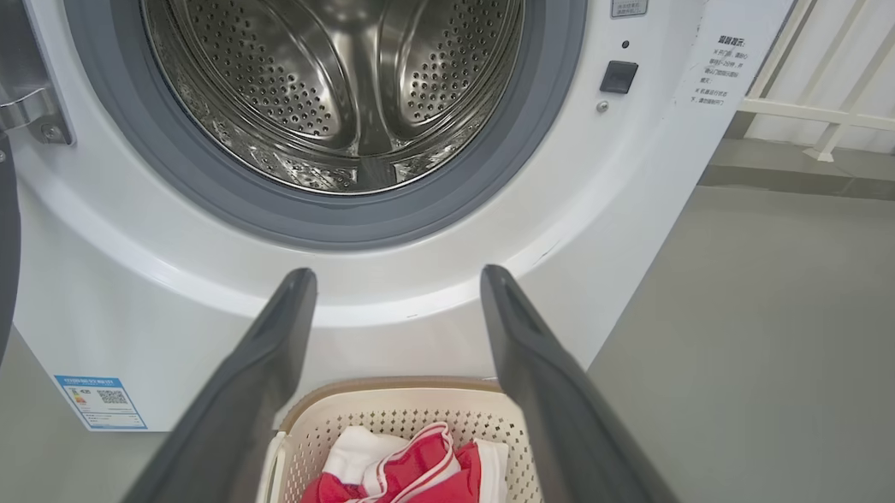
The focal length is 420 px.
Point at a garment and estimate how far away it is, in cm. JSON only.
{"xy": [394, 482], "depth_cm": 40.0}
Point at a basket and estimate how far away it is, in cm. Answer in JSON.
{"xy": [391, 405], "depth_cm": 47.3}
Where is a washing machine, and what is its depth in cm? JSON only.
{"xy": [121, 189], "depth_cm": 32.0}
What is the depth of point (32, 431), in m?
0.467
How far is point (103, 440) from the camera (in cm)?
47.7
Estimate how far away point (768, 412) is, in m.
0.698
